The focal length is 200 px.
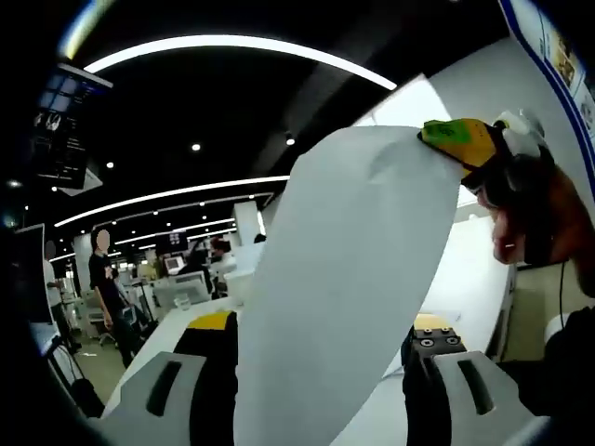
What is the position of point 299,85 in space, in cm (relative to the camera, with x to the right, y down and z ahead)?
(-19.3, -176.3, 204.3)

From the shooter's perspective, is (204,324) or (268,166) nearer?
(204,324)

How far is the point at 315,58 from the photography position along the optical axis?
130.7 centimetres

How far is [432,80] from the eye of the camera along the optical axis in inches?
67.60

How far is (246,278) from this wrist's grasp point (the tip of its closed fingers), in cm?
79.3

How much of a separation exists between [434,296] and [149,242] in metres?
6.620

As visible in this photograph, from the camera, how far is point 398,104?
2.281 m

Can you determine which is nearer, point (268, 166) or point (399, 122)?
point (399, 122)

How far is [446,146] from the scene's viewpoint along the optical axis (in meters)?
0.085

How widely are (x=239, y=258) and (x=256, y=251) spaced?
116 millimetres

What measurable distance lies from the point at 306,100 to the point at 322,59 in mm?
1087

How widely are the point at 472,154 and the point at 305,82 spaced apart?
2.606 metres

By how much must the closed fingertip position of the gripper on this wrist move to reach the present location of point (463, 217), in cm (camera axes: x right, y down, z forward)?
(179.6, -11.9, 175.1)

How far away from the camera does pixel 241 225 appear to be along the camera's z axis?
5.604 meters

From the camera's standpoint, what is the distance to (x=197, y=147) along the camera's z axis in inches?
90.75

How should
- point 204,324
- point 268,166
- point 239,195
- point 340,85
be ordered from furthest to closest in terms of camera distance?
point 239,195 > point 268,166 > point 340,85 > point 204,324

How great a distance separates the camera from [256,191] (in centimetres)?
549.2

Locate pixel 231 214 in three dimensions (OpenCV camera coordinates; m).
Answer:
(-2.673, -0.298, 5.856)

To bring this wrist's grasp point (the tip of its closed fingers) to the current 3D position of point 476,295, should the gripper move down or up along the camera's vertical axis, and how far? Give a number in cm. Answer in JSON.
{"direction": "down", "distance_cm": 11.8}

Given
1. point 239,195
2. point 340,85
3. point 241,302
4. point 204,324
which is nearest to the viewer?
point 204,324

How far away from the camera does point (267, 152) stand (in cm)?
353.2

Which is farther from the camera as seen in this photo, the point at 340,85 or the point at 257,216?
the point at 257,216

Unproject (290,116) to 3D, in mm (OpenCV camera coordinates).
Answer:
(-374, -1636, 2673)

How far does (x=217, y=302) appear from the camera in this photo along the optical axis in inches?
36.41

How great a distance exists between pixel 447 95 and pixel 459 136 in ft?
8.844

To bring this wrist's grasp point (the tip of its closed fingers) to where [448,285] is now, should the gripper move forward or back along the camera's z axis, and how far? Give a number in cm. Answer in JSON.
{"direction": "forward", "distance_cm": 31.7}

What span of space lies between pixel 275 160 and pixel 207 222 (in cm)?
321.2
